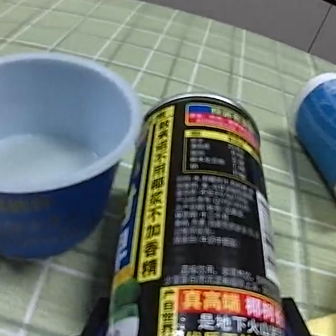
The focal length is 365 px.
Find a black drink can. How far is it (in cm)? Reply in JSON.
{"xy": [197, 285], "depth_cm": 8.7}
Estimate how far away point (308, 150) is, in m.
0.224
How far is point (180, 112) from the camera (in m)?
0.126
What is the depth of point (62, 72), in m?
0.149
